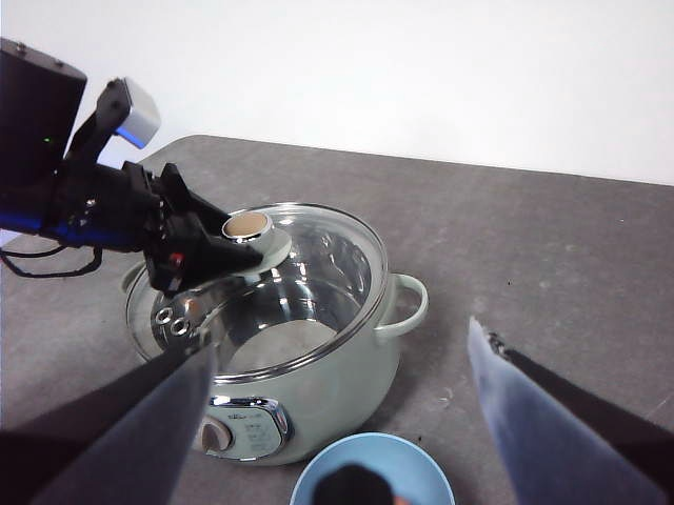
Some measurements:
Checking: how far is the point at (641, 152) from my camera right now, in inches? 27.0in
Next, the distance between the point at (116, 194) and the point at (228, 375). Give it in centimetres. 14.7cm
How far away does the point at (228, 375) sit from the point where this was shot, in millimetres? 340mm
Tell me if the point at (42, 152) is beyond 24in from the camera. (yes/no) no
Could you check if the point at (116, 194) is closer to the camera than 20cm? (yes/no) no
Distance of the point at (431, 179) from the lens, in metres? 0.795m
